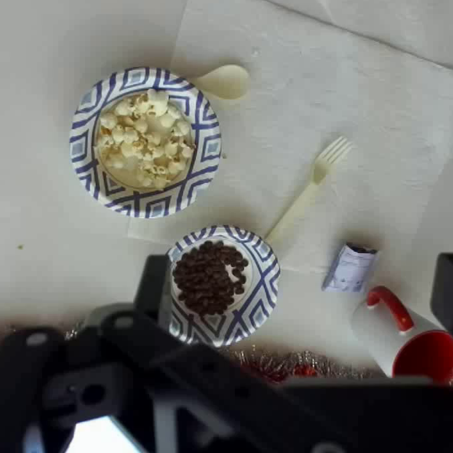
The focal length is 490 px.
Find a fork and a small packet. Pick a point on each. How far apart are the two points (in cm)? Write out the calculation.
Fork: at (308, 189), depth ≈ 57.8 cm
Small packet: at (350, 267), depth ≈ 60.5 cm
Difference in the image plane ≈ 11.1 cm
Depth difference = 60.5 − 57.8 = 2.7 cm
Distance = √(difference in the image plane² + depth difference²) = √(11.1² + 2.7²) = 11.4 cm
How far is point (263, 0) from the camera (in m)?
0.50
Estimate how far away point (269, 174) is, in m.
0.56
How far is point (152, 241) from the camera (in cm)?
55.8
